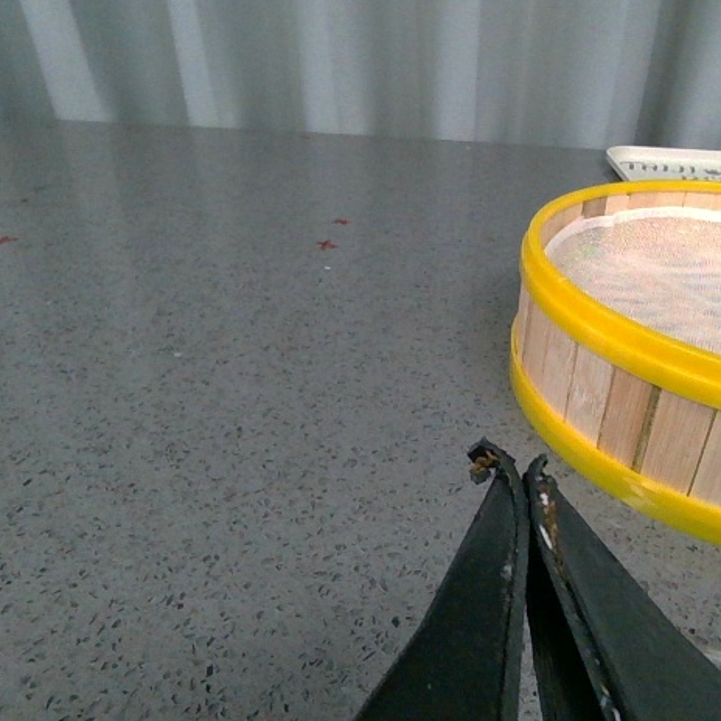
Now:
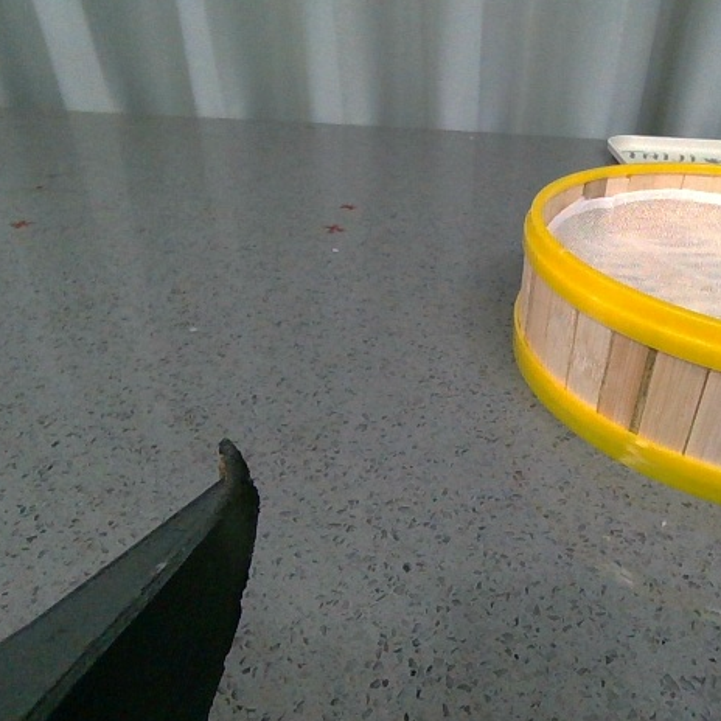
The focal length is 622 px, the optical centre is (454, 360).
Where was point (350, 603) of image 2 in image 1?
[334, 664]
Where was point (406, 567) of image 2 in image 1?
[395, 622]
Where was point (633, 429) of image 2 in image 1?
[635, 468]
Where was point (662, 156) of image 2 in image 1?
[662, 167]
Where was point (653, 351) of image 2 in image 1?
[656, 389]
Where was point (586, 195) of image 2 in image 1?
[585, 213]
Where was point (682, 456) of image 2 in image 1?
[687, 497]
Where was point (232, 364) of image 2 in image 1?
[217, 392]
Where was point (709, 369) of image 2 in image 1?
[716, 409]
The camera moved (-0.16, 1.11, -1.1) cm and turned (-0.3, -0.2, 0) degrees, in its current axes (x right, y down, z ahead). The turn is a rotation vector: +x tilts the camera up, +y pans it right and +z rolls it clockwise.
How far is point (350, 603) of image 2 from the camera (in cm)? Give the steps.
Same point in image 1: (334, 664)
Lens distortion: small
Corrected for the turn = (334, 664) rotated by (0.3, 0.2, 0) degrees = (337, 660)
Disparity in y = 660 - 603 = 57 px
Pixels from centre = 660 - 360 = 300 px
Depth = (focal length * move down - pixels from centre * move ahead) / disparity = (622 * 1.11 - 300 * (-1.1)) / 57 = (690.42 - (-330)) / 57 = 1020.42 / 57 = 17.9 cm
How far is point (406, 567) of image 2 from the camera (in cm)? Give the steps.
Same point in image 1: (395, 622)
Lens distortion: small
Corrected for the turn = (395, 622) rotated by (0.3, 0.2, 0) degrees = (397, 618)
Disparity in y = 618 - 567 = 51 px
Pixels from centre = 618 - 360 = 258 px
Depth = (focal length * move down - pixels from centre * move ahead) / disparity = (622 * 1.11 - 258 * (-1.1)) / 51 = (690.42 - (-283.8)) / 51 = 974.22 / 51 = 19.1 cm
